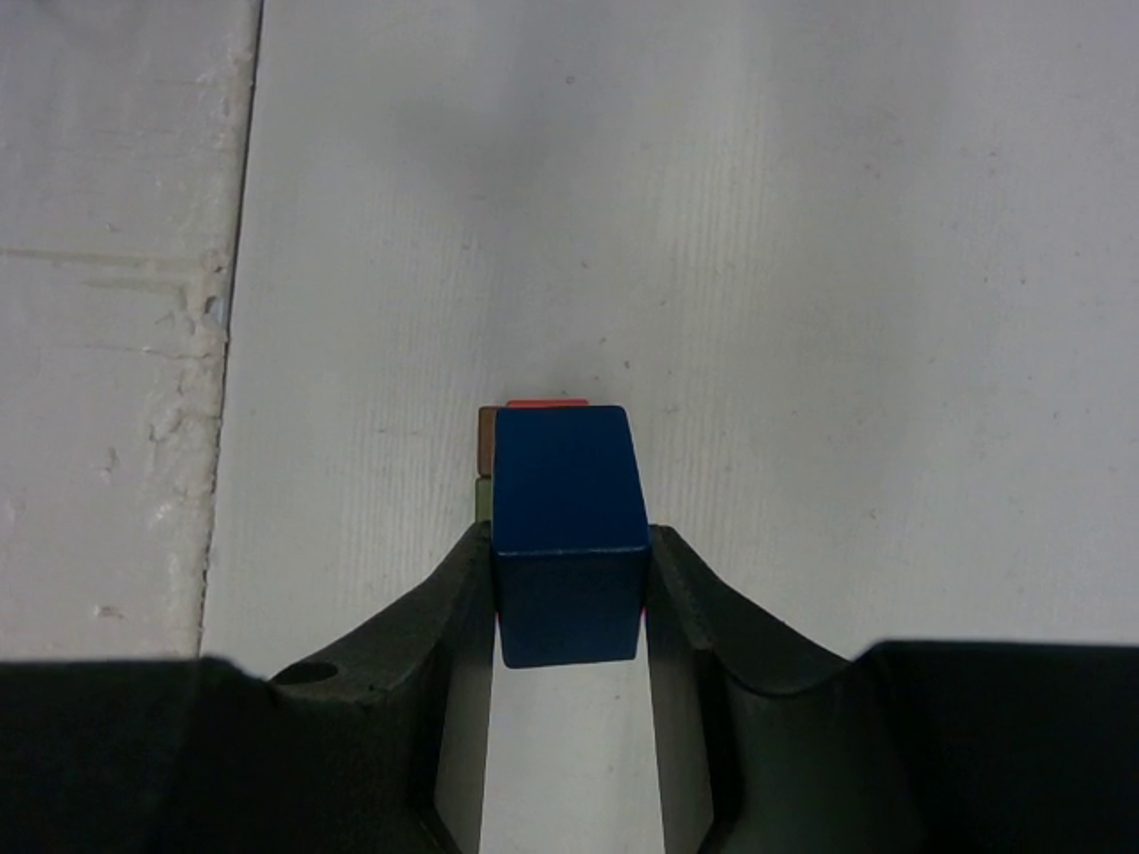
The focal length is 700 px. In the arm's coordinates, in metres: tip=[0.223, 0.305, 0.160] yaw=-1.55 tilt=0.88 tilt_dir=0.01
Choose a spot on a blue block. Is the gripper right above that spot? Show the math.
Blue block: pixel (572, 520)
Where the gripper would land: (577, 522)
Gap right in the image ≈ -0.001 m
Gap up in the image ≈ 0.003 m
Image right, in the arm's axes = (cos(yaw), sin(yaw)) = (cos(-1.55), sin(-1.55)) = (0.021, -1.000)
Image up, in the arm's axes = (-sin(yaw), cos(yaw)) = (1.000, 0.021)
Move = gap right × image right + gap up × image up = -0.001 × (0.021, -1.000) + 0.003 × (1.000, 0.021) = (0.003, 0.001) m
Target = tip + move = (0.223, 0.305) + (0.003, 0.001) = (0.226, 0.306) m
Distance to move = √(0.003² + 0.001²) = 0.003 m
Lined up (within 0.02 m)? 0.003 < 0.02, so yes
